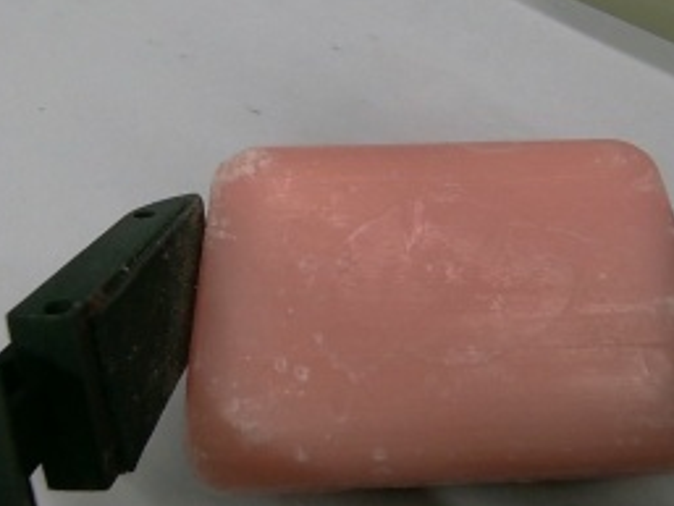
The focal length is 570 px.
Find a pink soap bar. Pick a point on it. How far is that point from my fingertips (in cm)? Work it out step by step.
Where the fingertips would meet: at (437, 237), depth ≈ 11.2 cm
Pink soap bar: at (452, 334), depth ≈ 7.1 cm
Forward = object depth − fingertip depth = 7.1 − 11.2 = -4.1 cm
Right of the fingertips ≈ -0.1 cm
Down from the fingertips ≈ 1.0 cm
Distance = √(forward² + right² + down²) = √((-4.1)² + (-0.1)² + 1.0²) = 4.2 cm
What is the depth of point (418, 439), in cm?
6.6
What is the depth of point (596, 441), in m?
0.067
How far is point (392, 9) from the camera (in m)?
0.150
